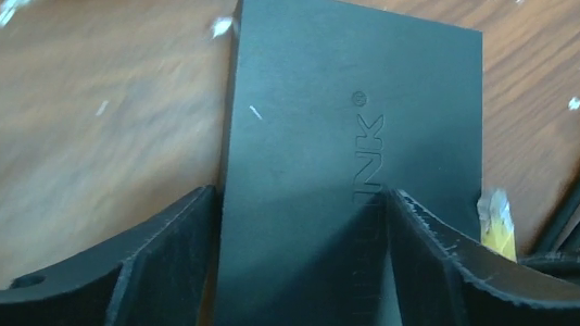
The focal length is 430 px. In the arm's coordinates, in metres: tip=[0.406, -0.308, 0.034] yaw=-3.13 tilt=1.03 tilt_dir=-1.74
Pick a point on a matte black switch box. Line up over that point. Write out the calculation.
Matte black switch box: pixel (355, 101)
Spot straight below the gripper: (301, 199)
Offset right in the picture ≈ 0.018 m
Offset up in the picture ≈ 0.035 m
Picture right, in the arm's axes = (cos(yaw), sin(yaw)) = (cos(-3.13), sin(-3.13)) = (-1.000, -0.012)
Picture up, in the arm's axes = (-sin(yaw), cos(yaw)) = (0.012, -1.000)
Move = offset right × picture right + offset up × picture up = 0.018 × (-1.000, -0.012) + 0.035 × (0.012, -1.000) = (-0.018, -0.035) m
Target = tip + move = (0.406, -0.308) + (-0.018, -0.035) = (0.388, -0.343) m
Distance to move = √((-0.018)² + (-0.035)²) = 0.039 m
Lined up already (within 0.02 m)? 0.039 ≥ 0.02, so no
